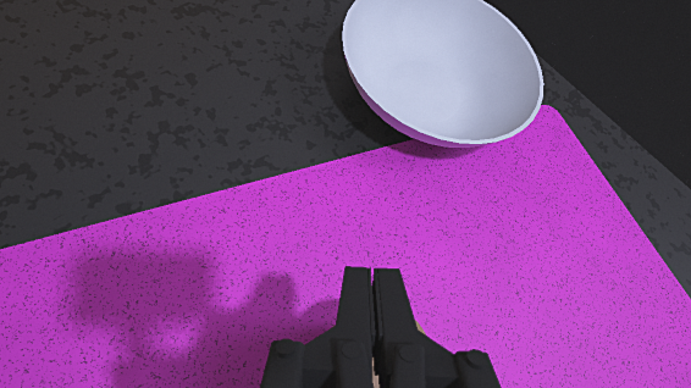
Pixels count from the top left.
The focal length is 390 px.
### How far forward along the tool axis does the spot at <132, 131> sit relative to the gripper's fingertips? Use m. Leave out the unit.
0.157

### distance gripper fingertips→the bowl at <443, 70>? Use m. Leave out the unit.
0.278

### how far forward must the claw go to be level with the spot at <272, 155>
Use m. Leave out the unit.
0.167

